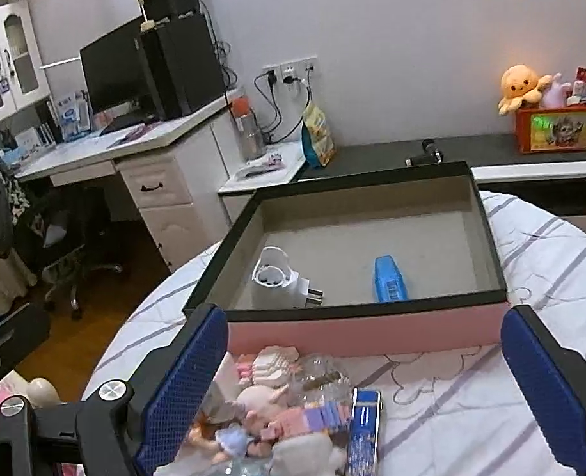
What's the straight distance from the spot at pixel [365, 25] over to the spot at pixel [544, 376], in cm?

147.4 centimetres

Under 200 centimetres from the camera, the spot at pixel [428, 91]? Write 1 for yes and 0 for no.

1

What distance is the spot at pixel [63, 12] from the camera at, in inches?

68.7 inches

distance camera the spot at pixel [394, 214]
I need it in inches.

18.9 inches

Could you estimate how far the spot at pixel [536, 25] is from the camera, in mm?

1038 millimetres

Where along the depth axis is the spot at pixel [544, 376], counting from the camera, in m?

0.073 metres

